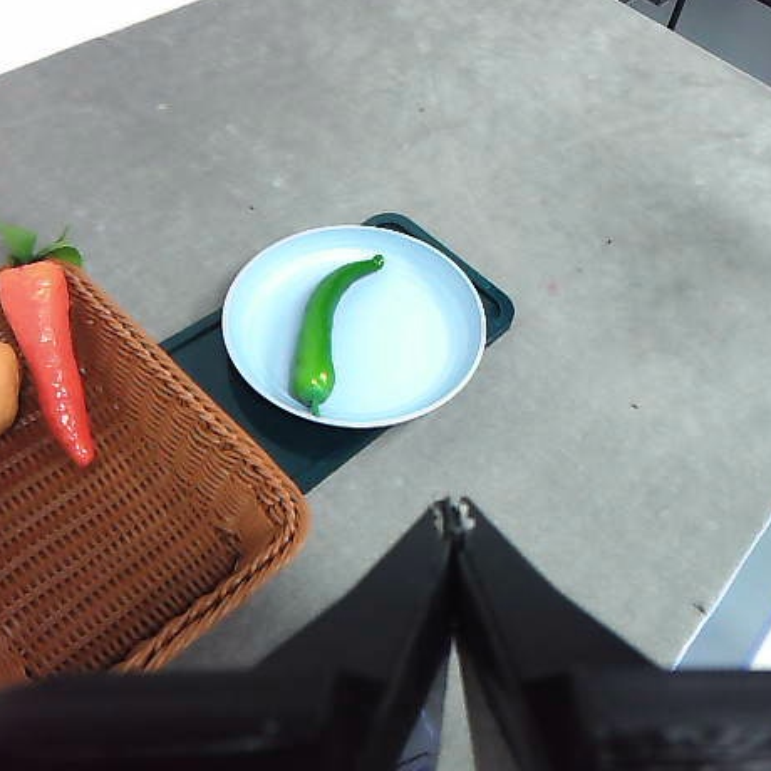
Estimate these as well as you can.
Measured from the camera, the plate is sixty-two centimetres away.
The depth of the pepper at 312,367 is fifty-five centimetres.
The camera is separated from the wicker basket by forty-six centimetres.
